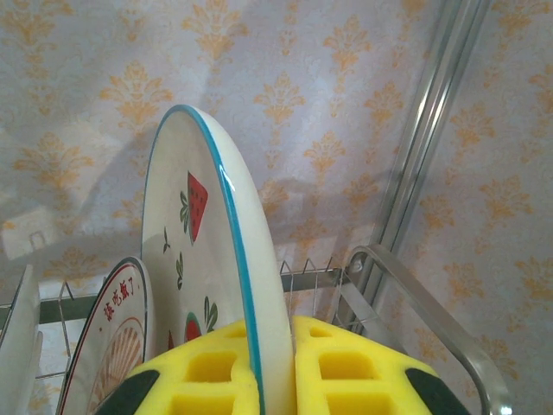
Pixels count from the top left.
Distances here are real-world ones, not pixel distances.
The distance separating the spot at pixel (66, 116) and the spot at pixel (149, 55) is roughly 87 millimetres.
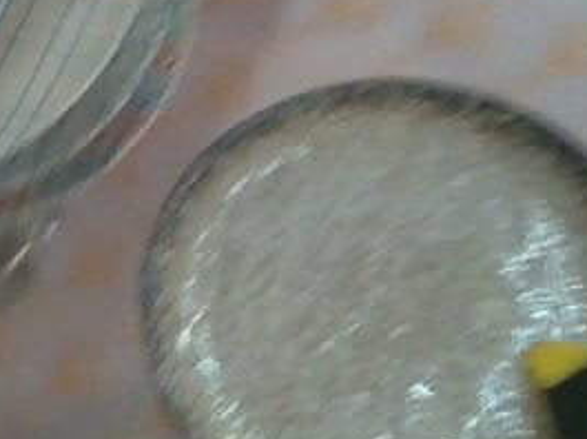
The distance separating the spot at pixel (413, 47) and the spot at pixel (506, 258) is roughly 286 millimetres.
